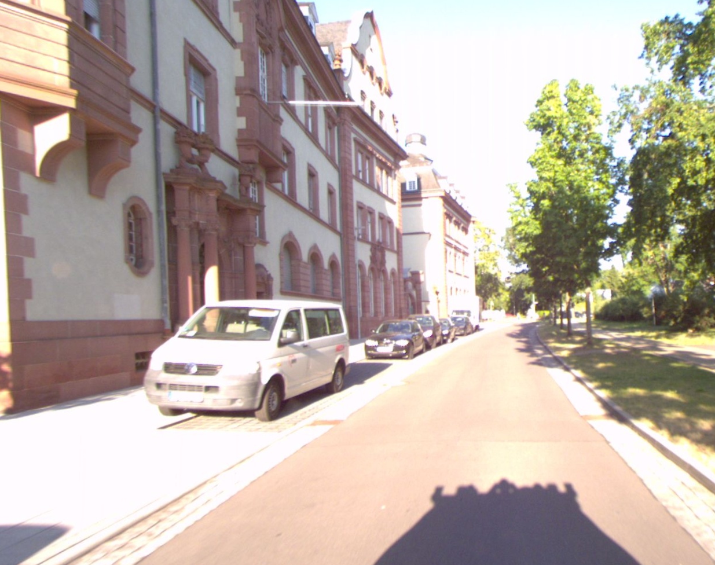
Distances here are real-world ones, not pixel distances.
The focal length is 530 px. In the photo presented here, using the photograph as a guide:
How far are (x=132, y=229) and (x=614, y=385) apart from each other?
13.3 metres

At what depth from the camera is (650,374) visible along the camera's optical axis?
52.2 feet

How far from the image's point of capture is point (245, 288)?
1824cm

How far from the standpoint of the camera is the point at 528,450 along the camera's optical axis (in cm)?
845

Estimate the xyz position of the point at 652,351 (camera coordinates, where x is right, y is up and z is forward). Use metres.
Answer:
(15.04, -3.47, 24.08)

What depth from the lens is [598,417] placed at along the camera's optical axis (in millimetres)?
10325

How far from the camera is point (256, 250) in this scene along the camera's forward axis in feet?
67.9

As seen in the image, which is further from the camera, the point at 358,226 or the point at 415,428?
the point at 358,226

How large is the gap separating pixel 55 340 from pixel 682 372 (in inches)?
680

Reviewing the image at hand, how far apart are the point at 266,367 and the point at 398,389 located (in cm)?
465

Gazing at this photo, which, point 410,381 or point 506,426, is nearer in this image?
point 506,426

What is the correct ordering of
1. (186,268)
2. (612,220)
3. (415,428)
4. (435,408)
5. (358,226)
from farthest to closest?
(358,226)
(612,220)
(186,268)
(435,408)
(415,428)

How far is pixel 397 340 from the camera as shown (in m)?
18.7

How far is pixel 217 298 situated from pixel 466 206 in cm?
6103

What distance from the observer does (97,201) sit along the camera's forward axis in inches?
488

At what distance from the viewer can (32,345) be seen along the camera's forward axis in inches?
415

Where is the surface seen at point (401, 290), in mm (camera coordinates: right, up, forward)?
(4051, -744, 43939)

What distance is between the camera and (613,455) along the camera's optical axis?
24.6 ft

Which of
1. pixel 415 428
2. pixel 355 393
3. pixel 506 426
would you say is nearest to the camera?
pixel 415 428

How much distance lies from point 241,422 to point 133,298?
20.8ft

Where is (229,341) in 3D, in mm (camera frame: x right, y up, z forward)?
(-2225, -1125, 10611)

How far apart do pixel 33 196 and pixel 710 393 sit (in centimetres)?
1471

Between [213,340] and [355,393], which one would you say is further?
[355,393]
